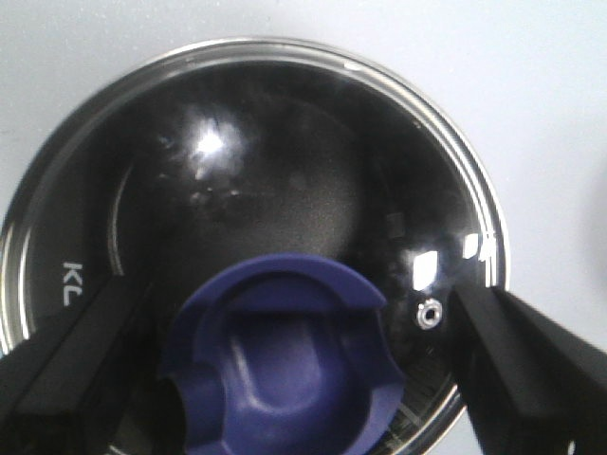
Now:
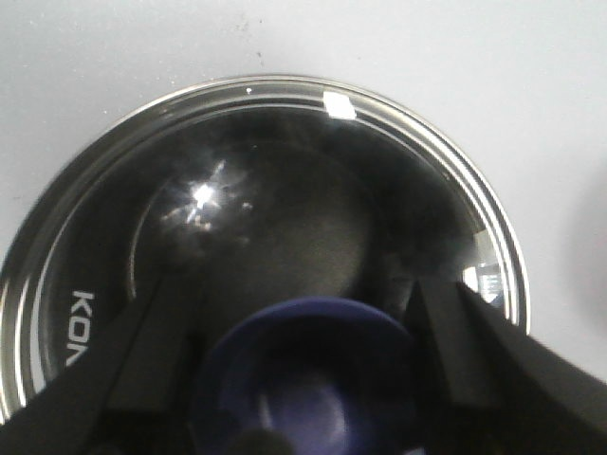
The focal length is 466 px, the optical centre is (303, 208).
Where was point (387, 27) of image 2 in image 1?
out of view
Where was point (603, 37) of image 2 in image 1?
out of view
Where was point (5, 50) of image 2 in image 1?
out of view
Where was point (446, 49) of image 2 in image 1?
out of view
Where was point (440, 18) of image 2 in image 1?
out of view
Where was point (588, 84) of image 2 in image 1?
out of view
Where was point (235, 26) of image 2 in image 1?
out of view
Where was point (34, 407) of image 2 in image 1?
on the gripper
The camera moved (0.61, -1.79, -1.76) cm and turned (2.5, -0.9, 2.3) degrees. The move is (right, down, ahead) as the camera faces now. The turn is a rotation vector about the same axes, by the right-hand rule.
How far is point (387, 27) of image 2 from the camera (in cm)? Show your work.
Match in image 1: out of view, so can't triangulate
Depth ≈ 24.3 cm
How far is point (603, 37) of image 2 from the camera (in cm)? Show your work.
Match in image 1: out of view, so can't triangulate
Depth ≈ 26.0 cm
